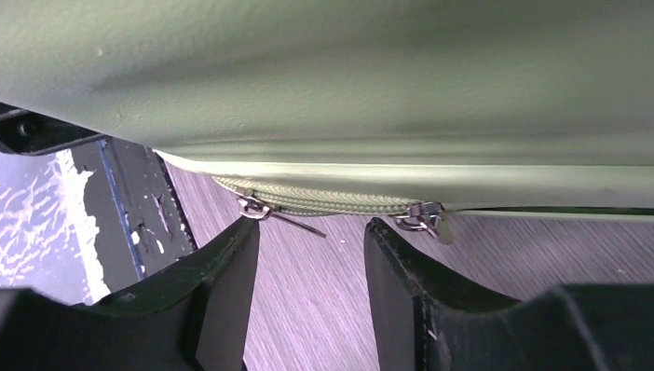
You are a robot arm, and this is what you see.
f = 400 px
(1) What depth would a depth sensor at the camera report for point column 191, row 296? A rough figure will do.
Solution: I'd estimate 0.08 m.
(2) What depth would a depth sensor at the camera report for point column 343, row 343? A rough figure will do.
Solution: I'd estimate 0.24 m.
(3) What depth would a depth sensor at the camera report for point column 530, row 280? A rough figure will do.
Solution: I'd estimate 0.20 m.
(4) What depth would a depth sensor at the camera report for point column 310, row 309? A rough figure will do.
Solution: I'd estimate 0.26 m.
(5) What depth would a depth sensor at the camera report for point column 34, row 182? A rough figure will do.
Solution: I'd estimate 0.44 m.
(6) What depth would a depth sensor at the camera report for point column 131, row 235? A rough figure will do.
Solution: I'd estimate 0.35 m.
